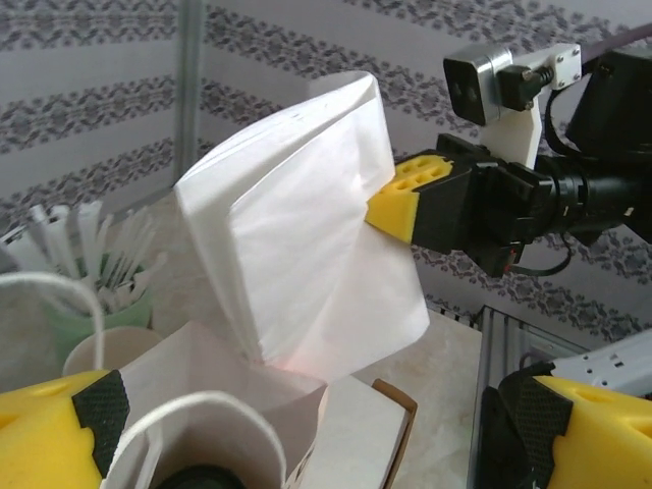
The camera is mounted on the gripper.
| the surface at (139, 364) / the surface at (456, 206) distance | 22.6 centimetres |
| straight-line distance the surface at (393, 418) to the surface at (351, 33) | 60.1 centimetres |
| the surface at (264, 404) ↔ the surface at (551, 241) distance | 61.9 centimetres |
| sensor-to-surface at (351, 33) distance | 66.7 centimetres |
